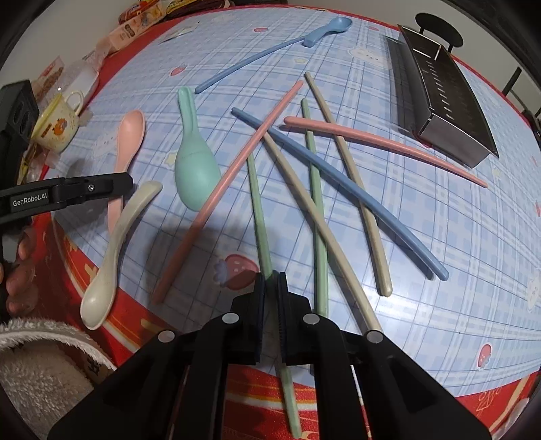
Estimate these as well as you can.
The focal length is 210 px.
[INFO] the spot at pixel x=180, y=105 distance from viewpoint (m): 0.179
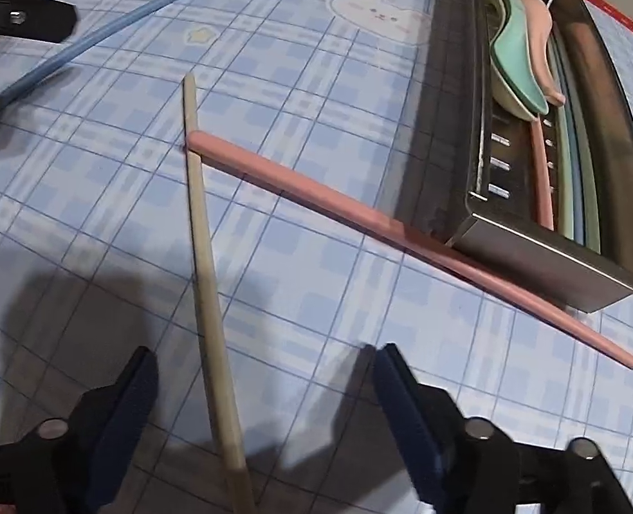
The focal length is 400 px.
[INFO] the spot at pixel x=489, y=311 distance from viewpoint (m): 0.140
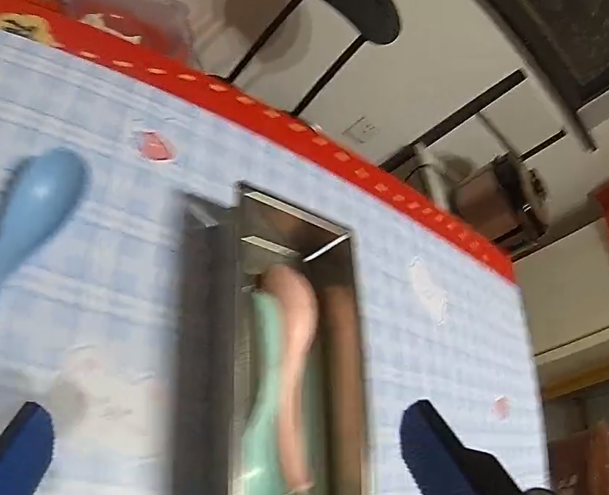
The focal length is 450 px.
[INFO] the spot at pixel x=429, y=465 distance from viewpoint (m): 0.096
